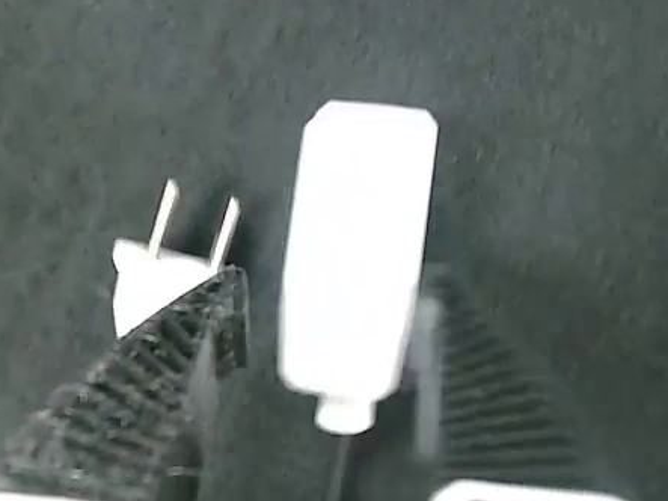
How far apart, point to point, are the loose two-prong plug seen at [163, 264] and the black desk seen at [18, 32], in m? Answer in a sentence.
Measured point to point, the loose two-prong plug seen at [163, 264] and the black desk seen at [18, 32] are 0.062 m apart.
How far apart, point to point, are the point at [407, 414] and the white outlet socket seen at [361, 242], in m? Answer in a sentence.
Measured point to point, the point at [407, 414] and the white outlet socket seen at [361, 242] are 0.044 m apart.
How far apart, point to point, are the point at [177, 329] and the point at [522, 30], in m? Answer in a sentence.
Measured point to point, the point at [177, 329] and the point at [522, 30] are 0.098 m apart.
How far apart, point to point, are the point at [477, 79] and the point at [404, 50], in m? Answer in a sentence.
Measured point to point, the point at [477, 79] and the point at [404, 50] are 0.017 m apart.
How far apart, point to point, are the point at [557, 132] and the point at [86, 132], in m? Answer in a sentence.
Measured point to point, the point at [557, 132] and the point at [86, 132] are 0.102 m apart.
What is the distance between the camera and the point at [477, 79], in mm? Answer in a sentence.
The point at [477, 79] has a depth from the camera of 150 mm.
